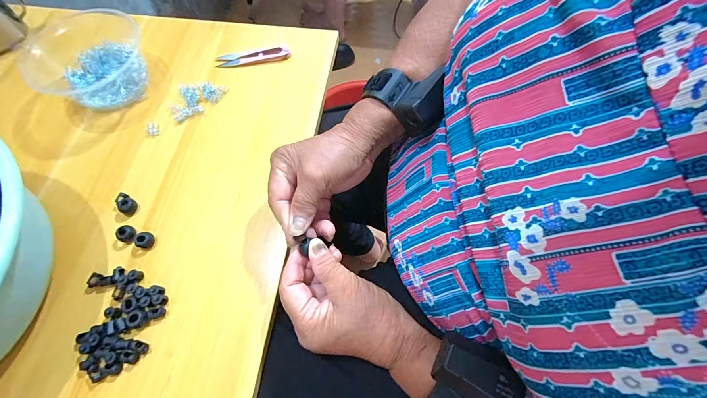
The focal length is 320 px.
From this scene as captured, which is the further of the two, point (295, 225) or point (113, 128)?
point (113, 128)

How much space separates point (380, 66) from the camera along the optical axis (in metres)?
1.126

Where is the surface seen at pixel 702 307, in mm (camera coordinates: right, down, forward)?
(127, 40, 115)

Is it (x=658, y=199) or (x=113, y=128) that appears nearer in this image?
(x=658, y=199)

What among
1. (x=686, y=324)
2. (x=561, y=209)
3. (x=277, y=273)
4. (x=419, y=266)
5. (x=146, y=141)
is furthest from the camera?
(x=146, y=141)

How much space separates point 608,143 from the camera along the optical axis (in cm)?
14.6

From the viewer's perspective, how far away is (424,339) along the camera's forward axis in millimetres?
251

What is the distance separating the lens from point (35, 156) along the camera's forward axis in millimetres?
381

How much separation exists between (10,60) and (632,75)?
68.8 centimetres

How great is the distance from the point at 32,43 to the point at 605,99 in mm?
683

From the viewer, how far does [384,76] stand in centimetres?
29.7

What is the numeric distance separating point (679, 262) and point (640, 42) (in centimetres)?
9.0

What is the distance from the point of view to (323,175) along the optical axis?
0.900 feet

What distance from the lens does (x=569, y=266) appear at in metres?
0.145

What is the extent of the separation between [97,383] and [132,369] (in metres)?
0.031

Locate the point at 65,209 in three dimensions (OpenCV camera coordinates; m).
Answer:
(-0.324, 0.011, 0.354)

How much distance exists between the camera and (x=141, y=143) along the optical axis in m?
0.390

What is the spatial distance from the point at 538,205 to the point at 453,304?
0.115 m

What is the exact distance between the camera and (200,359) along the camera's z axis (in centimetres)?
29.5

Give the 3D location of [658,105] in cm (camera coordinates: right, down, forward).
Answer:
(12.5, -3.8, 12.9)

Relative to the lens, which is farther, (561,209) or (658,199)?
(561,209)

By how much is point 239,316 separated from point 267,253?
66 mm

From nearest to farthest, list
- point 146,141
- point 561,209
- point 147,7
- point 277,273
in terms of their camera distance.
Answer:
point 561,209, point 277,273, point 146,141, point 147,7
